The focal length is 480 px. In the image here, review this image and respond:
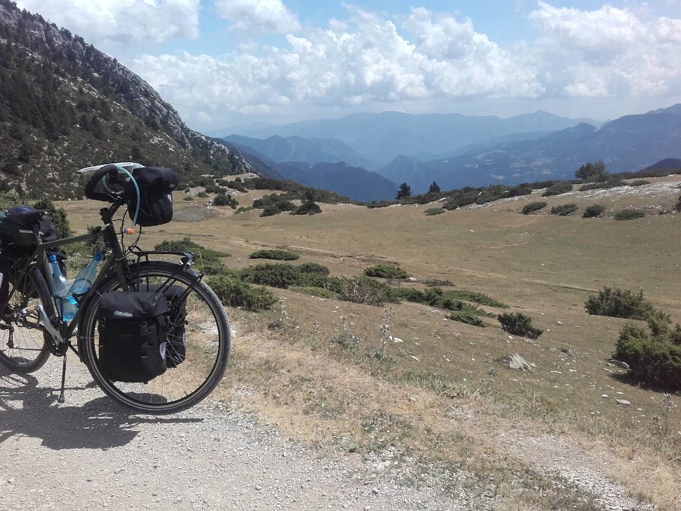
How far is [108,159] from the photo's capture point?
7145mm

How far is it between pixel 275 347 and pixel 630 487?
3.41 meters

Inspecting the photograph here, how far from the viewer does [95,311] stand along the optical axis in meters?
3.39

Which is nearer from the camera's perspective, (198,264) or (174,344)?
(174,344)

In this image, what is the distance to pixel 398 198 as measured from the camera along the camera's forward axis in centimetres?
6669

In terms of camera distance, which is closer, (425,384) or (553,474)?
(553,474)

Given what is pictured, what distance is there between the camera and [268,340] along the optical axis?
18.2 ft

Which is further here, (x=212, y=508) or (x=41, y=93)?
(x=41, y=93)

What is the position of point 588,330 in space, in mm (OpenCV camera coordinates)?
(8016, 2441, 15489)

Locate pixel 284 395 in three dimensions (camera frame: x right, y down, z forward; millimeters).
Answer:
(-476, 1185, 4034)

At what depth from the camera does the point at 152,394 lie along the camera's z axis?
12.2ft

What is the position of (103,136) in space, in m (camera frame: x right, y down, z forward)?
(-4.79, -2.40, 9.64)

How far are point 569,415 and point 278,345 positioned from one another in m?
3.22

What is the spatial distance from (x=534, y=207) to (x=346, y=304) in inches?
1367

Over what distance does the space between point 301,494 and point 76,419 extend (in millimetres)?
1707

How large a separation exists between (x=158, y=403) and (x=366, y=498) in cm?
174

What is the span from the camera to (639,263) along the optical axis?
29.1 meters

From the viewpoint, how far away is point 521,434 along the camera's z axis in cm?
397

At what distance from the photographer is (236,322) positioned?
613 centimetres

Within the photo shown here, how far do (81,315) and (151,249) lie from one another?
0.72 meters

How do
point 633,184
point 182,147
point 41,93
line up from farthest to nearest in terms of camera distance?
point 633,184 → point 182,147 → point 41,93

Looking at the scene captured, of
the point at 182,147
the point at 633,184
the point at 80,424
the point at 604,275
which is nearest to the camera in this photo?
the point at 80,424

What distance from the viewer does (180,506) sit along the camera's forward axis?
2532mm
